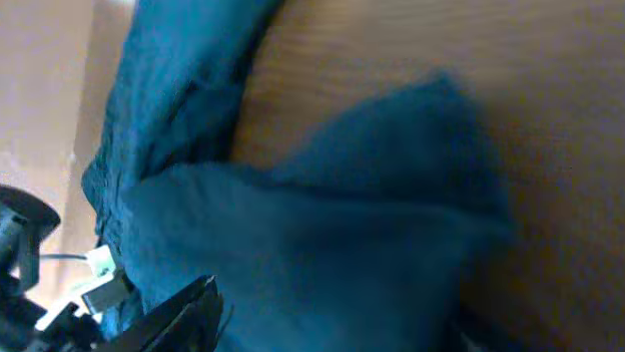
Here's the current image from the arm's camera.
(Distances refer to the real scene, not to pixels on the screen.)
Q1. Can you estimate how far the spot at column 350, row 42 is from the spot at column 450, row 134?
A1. Just about 7.1 cm.

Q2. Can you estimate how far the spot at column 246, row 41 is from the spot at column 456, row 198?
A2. Just about 17.0 cm.

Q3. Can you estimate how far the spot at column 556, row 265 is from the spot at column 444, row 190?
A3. Just about 3.7 cm.

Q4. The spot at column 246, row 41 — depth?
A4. The camera is 21.4 cm from the spot at column 246, row 41.

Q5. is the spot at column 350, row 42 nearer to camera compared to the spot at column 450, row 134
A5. No.

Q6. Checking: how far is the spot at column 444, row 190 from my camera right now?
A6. It's roughly 11.2 cm from the lens.

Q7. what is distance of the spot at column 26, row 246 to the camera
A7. The depth is 27.3 cm.

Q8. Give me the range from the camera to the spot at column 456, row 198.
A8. It's 10.9 cm away.

